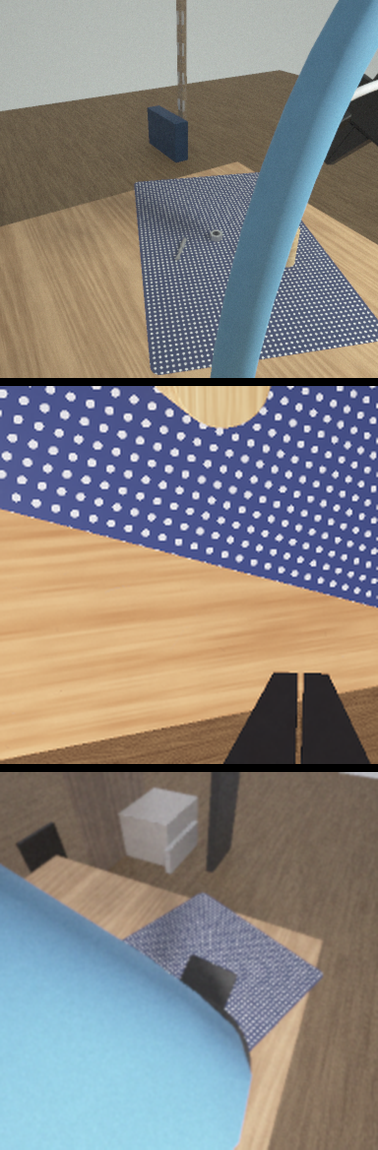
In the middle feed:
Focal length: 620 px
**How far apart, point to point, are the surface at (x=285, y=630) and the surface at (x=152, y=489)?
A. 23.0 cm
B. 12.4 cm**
B

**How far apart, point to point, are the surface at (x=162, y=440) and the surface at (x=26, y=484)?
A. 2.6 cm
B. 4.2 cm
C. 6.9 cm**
C

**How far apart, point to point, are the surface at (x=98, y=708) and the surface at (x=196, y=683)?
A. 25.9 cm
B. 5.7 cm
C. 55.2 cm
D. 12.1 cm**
B

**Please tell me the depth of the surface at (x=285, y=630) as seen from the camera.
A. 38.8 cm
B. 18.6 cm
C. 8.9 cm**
A

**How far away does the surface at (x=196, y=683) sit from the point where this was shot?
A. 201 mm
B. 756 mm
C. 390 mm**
C

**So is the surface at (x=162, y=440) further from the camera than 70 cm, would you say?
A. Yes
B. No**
B

